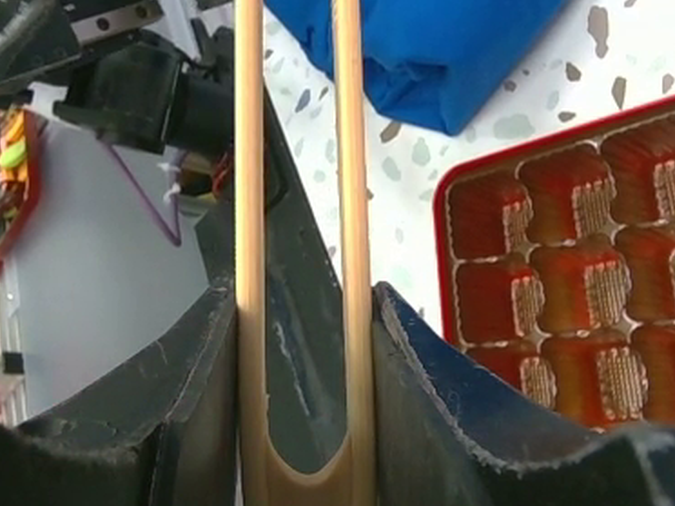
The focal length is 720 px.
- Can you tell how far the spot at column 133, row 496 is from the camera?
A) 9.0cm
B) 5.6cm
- B
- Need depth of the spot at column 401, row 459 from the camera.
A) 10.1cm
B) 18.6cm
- A
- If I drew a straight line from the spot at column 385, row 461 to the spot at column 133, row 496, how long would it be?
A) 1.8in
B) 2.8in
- B
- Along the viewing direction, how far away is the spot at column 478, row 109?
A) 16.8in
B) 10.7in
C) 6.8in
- A
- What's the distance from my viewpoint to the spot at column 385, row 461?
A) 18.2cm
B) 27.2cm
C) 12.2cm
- C
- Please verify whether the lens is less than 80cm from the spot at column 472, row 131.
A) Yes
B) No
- A
